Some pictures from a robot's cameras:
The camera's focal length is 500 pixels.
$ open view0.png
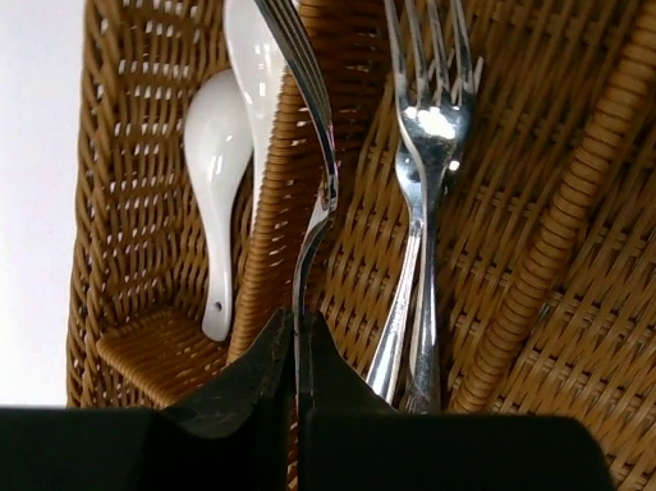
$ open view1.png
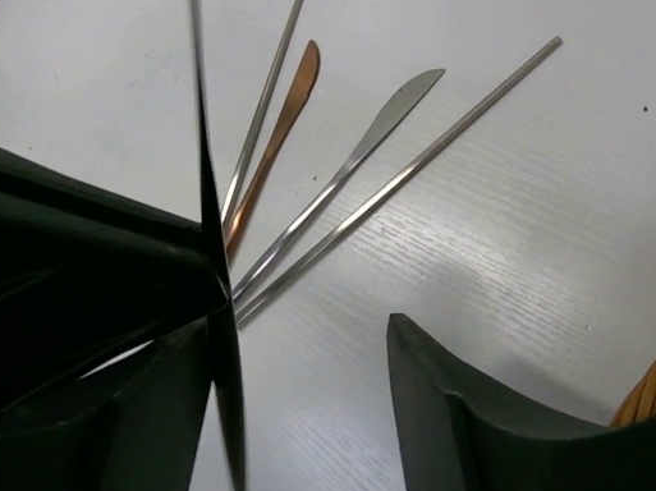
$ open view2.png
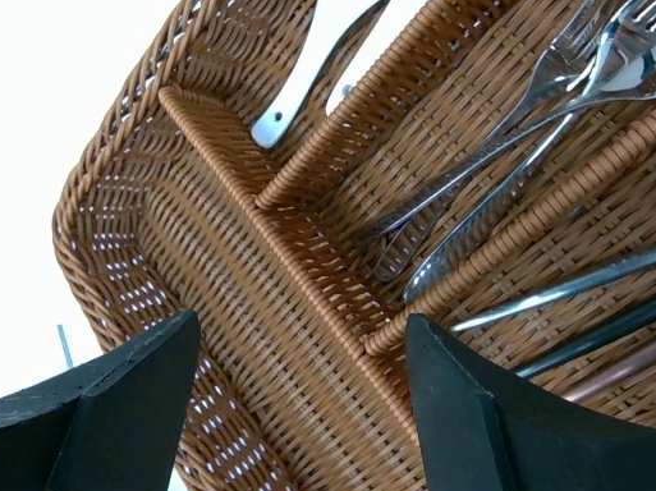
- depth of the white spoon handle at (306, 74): 0.272m
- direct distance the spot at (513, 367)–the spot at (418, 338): 0.129m
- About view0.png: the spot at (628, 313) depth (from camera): 0.164m
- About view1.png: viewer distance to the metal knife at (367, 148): 0.285m
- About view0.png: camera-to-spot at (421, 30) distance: 0.179m
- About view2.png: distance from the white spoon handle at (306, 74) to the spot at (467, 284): 0.148m
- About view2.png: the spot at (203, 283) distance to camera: 0.315m
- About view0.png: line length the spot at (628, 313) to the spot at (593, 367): 0.024m
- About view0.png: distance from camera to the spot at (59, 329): 0.389m
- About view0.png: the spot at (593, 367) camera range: 0.175m
